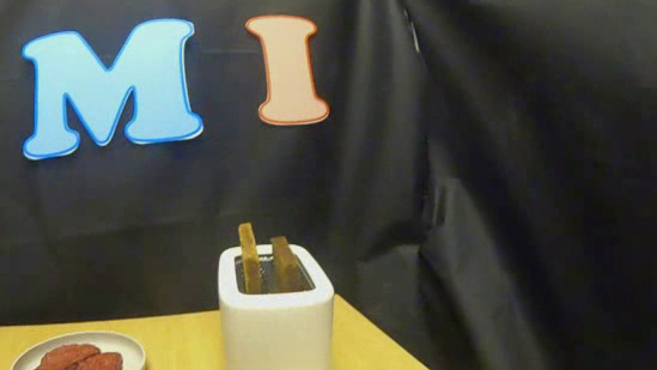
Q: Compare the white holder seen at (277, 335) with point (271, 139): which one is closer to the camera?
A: The white holder seen at (277, 335)
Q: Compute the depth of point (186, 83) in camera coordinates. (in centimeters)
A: 73.1 centimeters
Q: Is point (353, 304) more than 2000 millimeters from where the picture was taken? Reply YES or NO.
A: NO
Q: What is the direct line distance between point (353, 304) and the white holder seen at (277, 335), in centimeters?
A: 60.2 centimeters
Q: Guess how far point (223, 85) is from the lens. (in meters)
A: 0.770 meters
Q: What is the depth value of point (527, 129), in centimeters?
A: 70.8 centimeters
